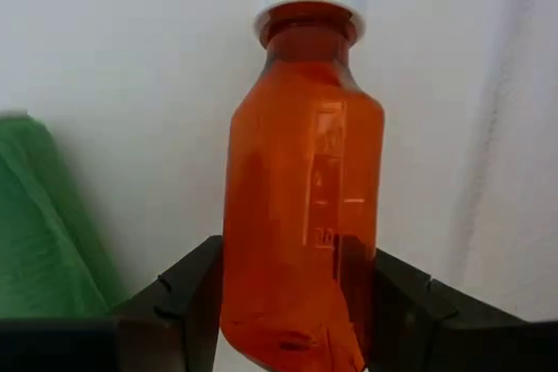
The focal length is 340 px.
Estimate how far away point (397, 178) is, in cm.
15.4
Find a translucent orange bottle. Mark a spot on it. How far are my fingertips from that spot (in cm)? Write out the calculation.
Where the fingertips would meet: pixel (281, 248), depth ≈ 10.9 cm
Translucent orange bottle: pixel (302, 200), depth ≈ 7.9 cm
Forward = object depth − fingertip depth = 7.9 − 10.9 = -3.0 cm
Right of the fingertips ≈ 0.2 cm
Down from the fingertips ≈ -1.6 cm
Straight-line distance = √(forward² + right² + down²) = √((-3.0)² + 0.2² + (-1.6)²) = 3.4 cm
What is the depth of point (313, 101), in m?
0.08
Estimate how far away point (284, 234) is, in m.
0.08
